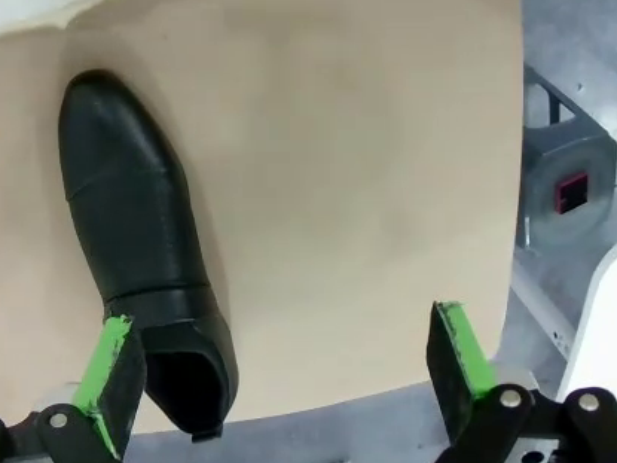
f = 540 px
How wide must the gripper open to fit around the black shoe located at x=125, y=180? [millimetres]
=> ~77 millimetres.
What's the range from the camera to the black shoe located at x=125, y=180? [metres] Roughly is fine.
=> ~0.33 metres.
